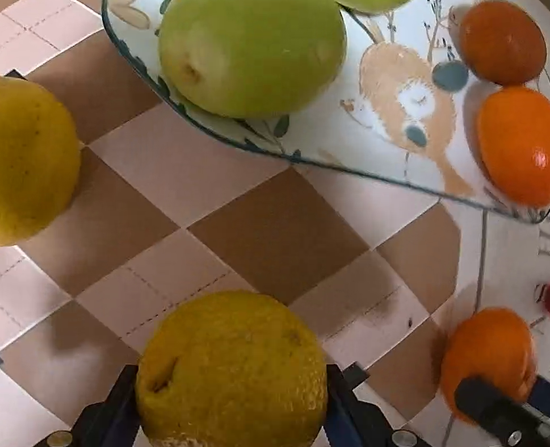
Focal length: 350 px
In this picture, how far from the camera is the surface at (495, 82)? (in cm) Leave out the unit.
16.6
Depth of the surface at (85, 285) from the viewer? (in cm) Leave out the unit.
11.8
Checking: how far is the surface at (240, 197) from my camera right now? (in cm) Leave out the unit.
13.9
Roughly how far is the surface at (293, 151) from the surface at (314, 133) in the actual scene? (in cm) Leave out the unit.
2.2
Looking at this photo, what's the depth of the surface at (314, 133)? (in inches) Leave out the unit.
5.3
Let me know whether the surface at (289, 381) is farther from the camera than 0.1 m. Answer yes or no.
No.
